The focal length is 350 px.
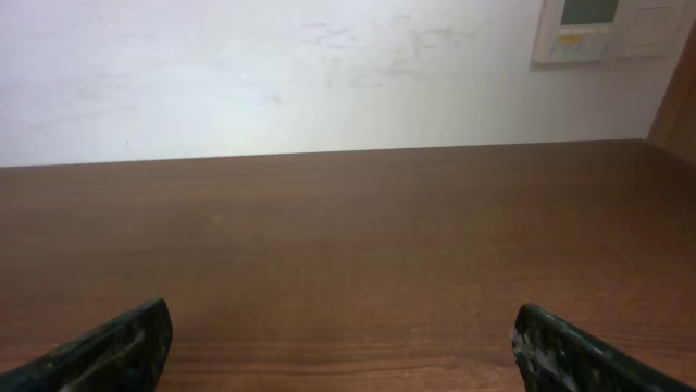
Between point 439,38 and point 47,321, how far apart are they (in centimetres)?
59.2

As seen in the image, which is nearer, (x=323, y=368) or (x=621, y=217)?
(x=323, y=368)

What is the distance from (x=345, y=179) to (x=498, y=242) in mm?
237

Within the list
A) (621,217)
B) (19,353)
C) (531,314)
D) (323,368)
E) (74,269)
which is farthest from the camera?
(621,217)

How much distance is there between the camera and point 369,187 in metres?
0.51

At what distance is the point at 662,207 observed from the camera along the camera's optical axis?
0.45 meters

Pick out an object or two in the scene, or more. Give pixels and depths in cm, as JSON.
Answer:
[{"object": "pale wall", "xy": [325, 75], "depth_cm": 56.4}]

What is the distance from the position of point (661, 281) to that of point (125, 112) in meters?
0.74

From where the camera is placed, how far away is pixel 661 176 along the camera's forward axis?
51.3cm

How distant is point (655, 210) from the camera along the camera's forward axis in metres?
0.44

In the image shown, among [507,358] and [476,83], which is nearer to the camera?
[507,358]

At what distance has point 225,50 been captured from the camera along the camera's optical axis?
53.9 cm

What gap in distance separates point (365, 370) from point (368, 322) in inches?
1.78

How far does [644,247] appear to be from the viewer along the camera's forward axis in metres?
0.38

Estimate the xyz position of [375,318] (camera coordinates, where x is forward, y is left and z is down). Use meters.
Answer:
(0.308, -0.027, 0.108)

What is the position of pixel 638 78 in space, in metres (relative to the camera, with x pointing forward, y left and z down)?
(0.584, -0.490, -0.193)

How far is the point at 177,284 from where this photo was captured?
35.2 centimetres

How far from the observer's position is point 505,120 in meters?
0.61
